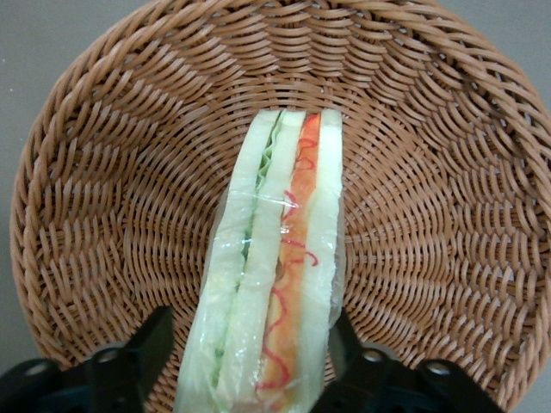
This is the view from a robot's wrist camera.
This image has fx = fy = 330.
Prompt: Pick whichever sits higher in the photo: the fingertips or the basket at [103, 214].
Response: the basket at [103, 214]

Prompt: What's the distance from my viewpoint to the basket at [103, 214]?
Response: 209 mm

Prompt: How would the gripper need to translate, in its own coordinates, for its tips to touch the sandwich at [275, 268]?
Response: right by 11 mm, up by 36 mm and back by 30 mm

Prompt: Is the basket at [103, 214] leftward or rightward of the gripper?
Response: left

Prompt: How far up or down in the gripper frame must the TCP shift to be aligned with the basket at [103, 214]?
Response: up by 42 mm

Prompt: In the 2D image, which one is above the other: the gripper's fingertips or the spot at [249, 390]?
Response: the gripper's fingertips

